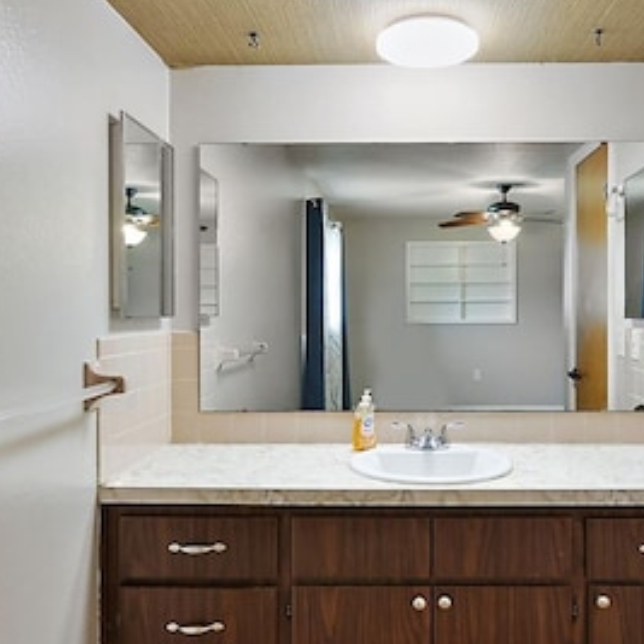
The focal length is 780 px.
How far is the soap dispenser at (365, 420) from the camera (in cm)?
250.6
